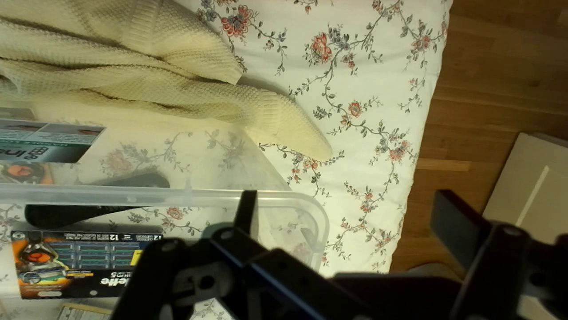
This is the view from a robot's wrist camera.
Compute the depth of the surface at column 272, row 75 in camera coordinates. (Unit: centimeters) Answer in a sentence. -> The surface at column 272, row 75 has a depth from the camera of 46.8 cm.
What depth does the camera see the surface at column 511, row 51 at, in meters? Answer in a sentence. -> In camera coordinates, the surface at column 511, row 51 has a depth of 1.696 m.
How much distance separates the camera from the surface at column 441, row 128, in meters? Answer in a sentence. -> The surface at column 441, row 128 appears at a camera distance of 1.820 m.
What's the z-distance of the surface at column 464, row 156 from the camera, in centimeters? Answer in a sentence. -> The range from the camera to the surface at column 464, row 156 is 194.7 cm.
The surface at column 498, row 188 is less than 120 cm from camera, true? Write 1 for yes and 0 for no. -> 0
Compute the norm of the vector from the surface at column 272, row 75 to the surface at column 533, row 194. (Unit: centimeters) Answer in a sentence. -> The vector from the surface at column 272, row 75 to the surface at column 533, row 194 has a length of 205.8 cm.
